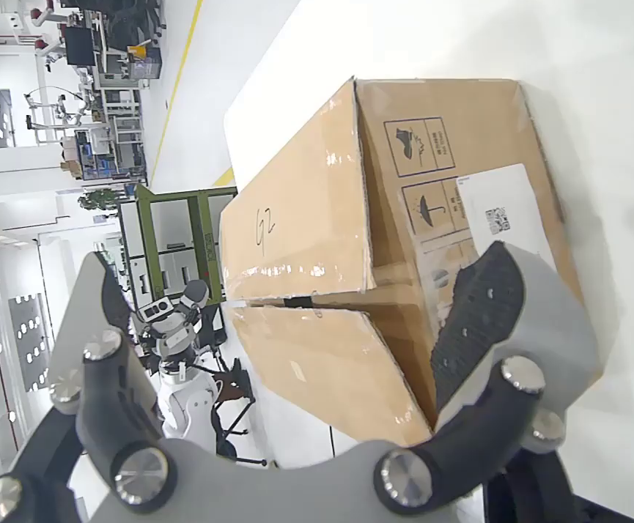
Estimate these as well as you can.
> What's the distance to pixel x=16, y=345 from the camera position?
5526 mm
> distance camera pixel x=613, y=80
216 mm
> Can you tell how far pixel x=299, y=116 is from the camera?
561 mm
> So is pixel x=275, y=50 further from the camera than 1000 mm, would you say? Return a boolean.
False
